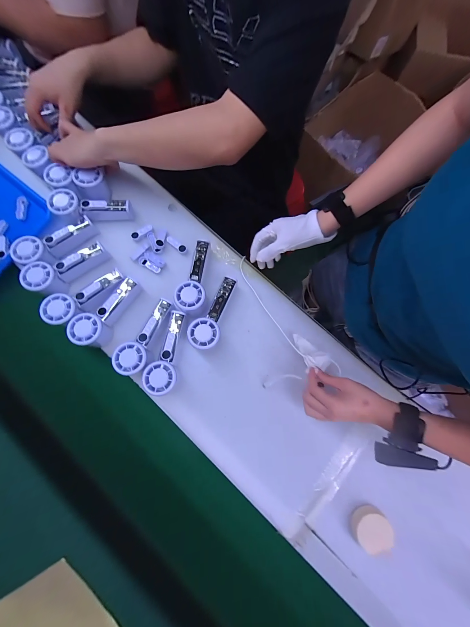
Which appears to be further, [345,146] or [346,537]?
[345,146]

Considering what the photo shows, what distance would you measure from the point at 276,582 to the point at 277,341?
59.8 centimetres

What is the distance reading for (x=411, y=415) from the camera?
32.9 centimetres

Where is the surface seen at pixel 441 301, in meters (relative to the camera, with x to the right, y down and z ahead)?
(0.173, -0.010, 0.198)

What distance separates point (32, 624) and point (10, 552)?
0.437 metres

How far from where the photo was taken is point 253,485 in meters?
0.434

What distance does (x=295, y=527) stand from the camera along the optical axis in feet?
1.363

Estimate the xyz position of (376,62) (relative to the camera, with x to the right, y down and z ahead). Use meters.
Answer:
(0.677, -1.205, 1.133)

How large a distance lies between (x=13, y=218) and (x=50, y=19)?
43.8 centimetres

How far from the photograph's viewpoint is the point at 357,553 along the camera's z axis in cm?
41.6

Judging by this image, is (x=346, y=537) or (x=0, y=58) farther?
(x=0, y=58)

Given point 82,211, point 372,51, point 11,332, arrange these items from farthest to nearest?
point 372,51 > point 11,332 > point 82,211

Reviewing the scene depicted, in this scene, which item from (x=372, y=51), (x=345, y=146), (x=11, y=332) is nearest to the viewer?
(x=11, y=332)

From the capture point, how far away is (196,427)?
1.503 ft

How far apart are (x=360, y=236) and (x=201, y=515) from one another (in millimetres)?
684

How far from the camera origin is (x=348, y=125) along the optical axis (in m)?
1.272

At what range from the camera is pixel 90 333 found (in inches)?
16.53

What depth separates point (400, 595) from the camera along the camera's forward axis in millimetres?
406

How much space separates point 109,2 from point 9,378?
98.0 cm

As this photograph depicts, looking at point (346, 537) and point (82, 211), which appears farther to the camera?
point (82, 211)

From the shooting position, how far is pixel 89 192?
1.696 feet

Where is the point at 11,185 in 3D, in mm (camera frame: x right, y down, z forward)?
(-488, -280, 516)

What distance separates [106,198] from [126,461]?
61.0 cm
